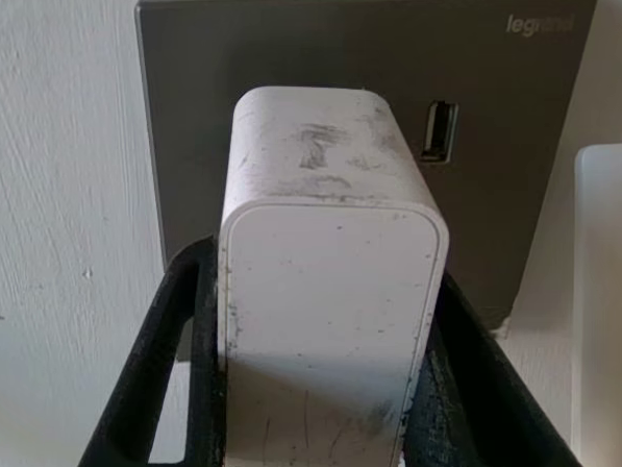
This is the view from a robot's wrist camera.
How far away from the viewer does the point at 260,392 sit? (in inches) 4.0 inches.
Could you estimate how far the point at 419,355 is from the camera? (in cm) 9.9 centimetres.
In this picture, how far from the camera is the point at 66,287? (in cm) 17.2 centimetres.
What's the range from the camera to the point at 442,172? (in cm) 15.7 centimetres.
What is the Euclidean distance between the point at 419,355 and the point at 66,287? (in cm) 10.9 centimetres.
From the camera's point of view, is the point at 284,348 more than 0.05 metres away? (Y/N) Y.
